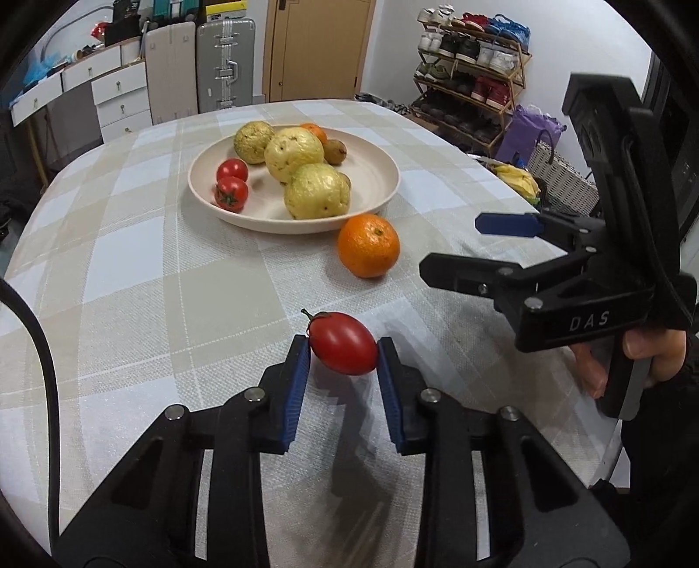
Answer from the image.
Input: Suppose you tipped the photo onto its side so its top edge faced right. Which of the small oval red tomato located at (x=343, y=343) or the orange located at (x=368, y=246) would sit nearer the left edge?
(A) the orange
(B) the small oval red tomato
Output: (B)
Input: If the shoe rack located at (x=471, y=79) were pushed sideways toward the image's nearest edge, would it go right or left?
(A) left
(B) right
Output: (B)
